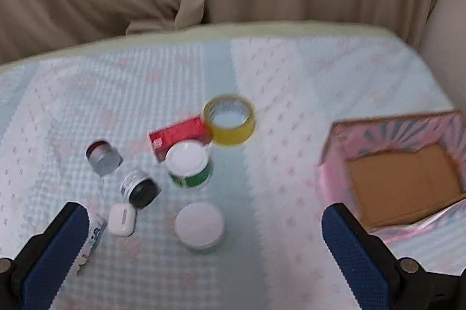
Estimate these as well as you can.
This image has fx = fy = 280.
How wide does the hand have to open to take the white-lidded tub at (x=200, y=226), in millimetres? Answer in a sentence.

The white-lidded tub at (x=200, y=226) has a width of 74 mm.

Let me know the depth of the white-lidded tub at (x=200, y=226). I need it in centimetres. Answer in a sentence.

The range from the camera to the white-lidded tub at (x=200, y=226) is 37.5 cm.

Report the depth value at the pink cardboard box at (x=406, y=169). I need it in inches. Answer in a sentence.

The pink cardboard box at (x=406, y=169) is at a depth of 15.9 in.

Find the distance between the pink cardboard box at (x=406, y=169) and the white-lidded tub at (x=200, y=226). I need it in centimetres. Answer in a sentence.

The segment joining the pink cardboard box at (x=406, y=169) and the white-lidded tub at (x=200, y=226) has a length of 38.6 cm.

